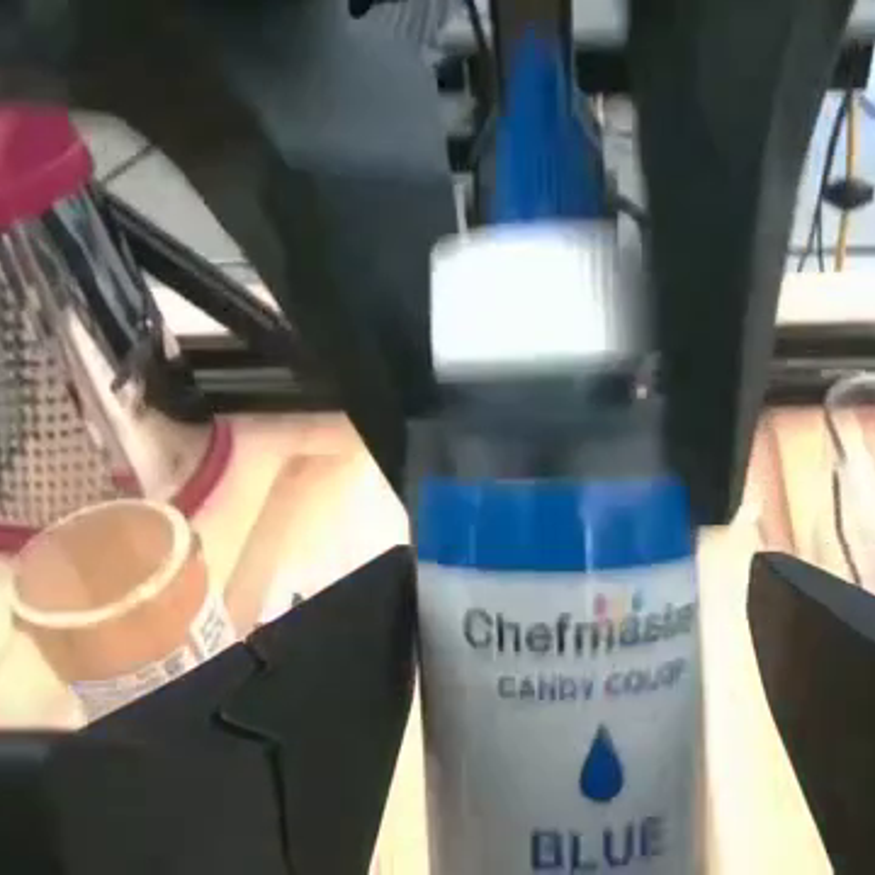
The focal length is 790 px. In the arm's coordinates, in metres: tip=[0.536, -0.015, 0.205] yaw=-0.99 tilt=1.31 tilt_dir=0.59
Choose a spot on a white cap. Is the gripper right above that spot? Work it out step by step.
White cap: at (538, 314)
Where the gripper would land: (605, 575)
Offset right in the picture ≈ -0.007 m
Offset up in the picture ≈ -0.001 m
Picture right, in the arm's axes = (cos(yaw), sin(yaw)) = (cos(-0.99), sin(-0.99)) = (0.549, -0.836)
Picture up, in the arm's axes = (-sin(yaw), cos(yaw)) = (0.836, 0.549)
Move = offset right × picture right + offset up × picture up = -0.007 × (0.549, -0.836) + (-0.001) × (0.836, 0.549) = (-0.005, 0.005) m
Target = tip + move = (0.536, -0.015) + (-0.005, 0.005) = (0.531, -0.010) m
Length of the move = √((-0.005)² + 0.005²) = 0.007 m
Lined up (within 0.02 m)? 0.007 < 0.02, so yes
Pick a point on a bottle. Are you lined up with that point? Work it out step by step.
Bottle: at (548, 497)
Where the gripper would land: (605, 575)
Offset right in the picture ≈ -0.007 m
Offset up in the picture ≈ -0.016 m (measured in the arm's xy plane; from this camera angle, the point appears above the landing spot)
Picture right, in the arm's axes = (cos(yaw), sin(yaw)) = (cos(-0.99), sin(-0.99)) = (0.549, -0.836)
Picture up, in the arm's axes = (-sin(yaw), cos(yaw)) = (0.836, 0.549)
Move = offset right × picture right + offset up × picture up = -0.007 × (0.549, -0.836) + (-0.016) × (0.836, 0.549) = (-0.017, -0.003) m
Target = tip + move = (0.536, -0.015) + (-0.017, -0.003) = (0.519, -0.018) m
Length of the move = √((-0.017)² + (-0.003)²) = 0.017 m
Lined up (within 0.02 m)? 0.017 < 0.02, so yes
